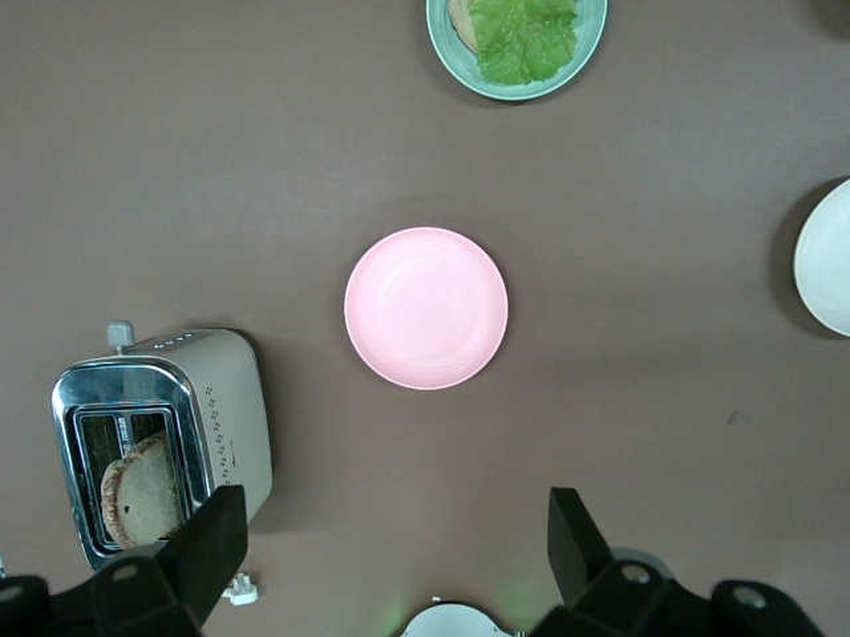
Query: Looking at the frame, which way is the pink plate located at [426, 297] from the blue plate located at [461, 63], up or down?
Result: down
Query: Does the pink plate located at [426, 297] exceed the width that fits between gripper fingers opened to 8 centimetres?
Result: yes
